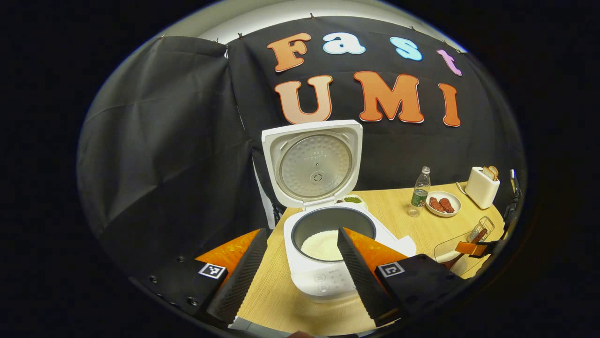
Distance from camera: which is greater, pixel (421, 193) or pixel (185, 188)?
Pixel (185, 188)

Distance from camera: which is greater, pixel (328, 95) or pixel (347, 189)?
Pixel (328, 95)

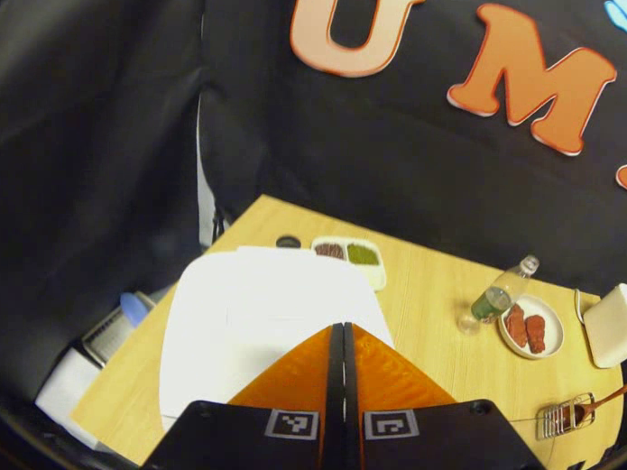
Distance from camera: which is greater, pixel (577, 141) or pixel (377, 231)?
Pixel (377, 231)

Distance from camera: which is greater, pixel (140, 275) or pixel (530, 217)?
Pixel (140, 275)

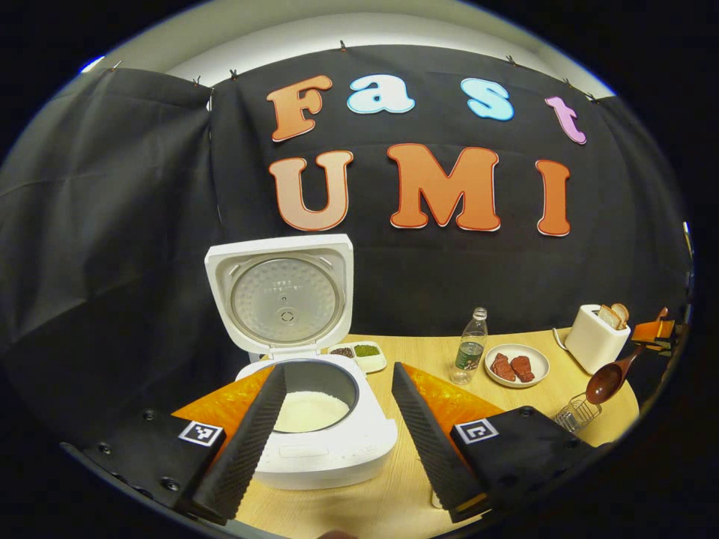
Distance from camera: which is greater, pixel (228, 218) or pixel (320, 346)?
Pixel (228, 218)

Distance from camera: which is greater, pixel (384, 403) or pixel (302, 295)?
Pixel (384, 403)

